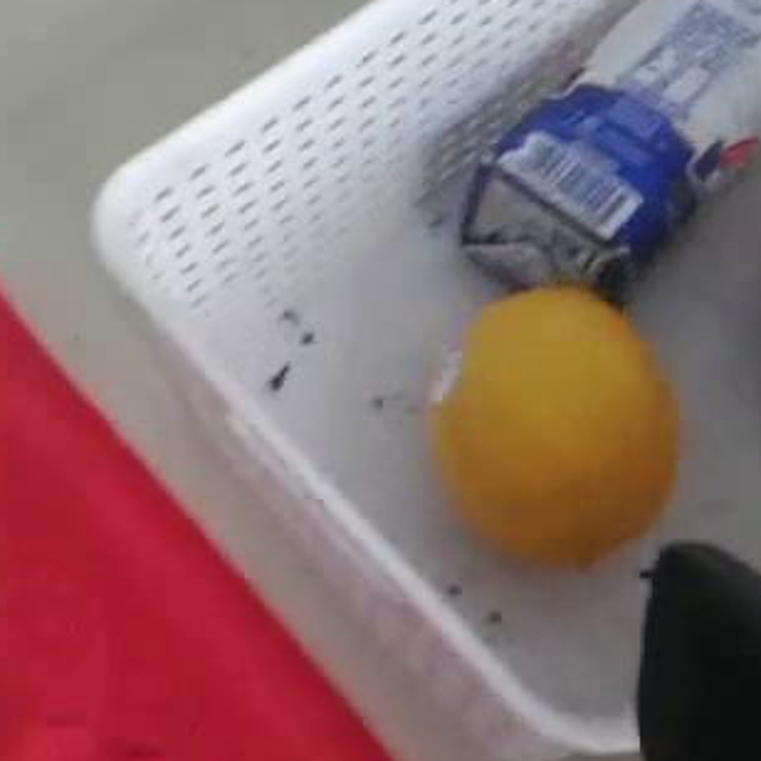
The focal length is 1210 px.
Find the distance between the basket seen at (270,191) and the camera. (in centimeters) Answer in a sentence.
From the viewpoint of this photo, the basket seen at (270,191) is 28.6 cm away.

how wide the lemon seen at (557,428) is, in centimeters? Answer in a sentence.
The lemon seen at (557,428) has a width of 5.6 cm.

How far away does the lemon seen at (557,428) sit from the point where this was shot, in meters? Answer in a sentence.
The lemon seen at (557,428) lies at roughly 0.260 m from the camera.

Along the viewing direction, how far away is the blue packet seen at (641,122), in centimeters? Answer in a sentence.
The distance from the camera to the blue packet seen at (641,122) is 29.3 cm.

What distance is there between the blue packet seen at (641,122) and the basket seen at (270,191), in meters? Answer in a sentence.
The Euclidean distance from the blue packet seen at (641,122) to the basket seen at (270,191) measures 0.091 m.

